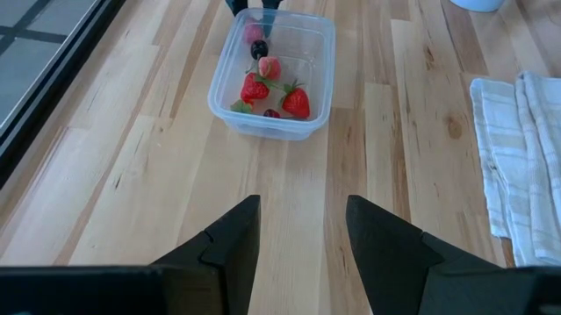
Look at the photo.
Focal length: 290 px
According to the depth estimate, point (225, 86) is 319 millimeters from the camera.
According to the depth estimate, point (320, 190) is 289 millimeters from the camera.
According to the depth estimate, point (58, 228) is 258 millimeters from the camera.
